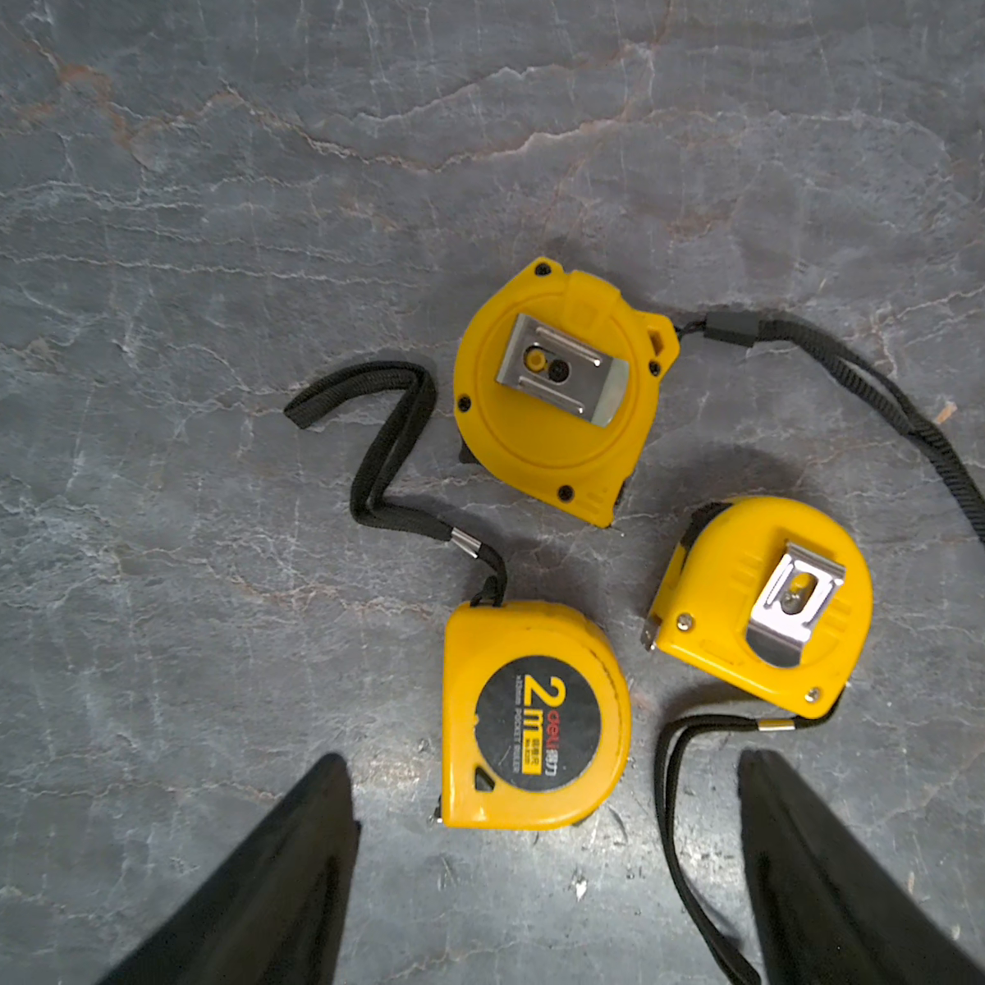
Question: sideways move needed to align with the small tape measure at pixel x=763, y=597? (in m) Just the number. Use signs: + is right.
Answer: +0.064

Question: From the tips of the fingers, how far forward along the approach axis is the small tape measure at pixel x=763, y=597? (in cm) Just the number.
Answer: 6.4

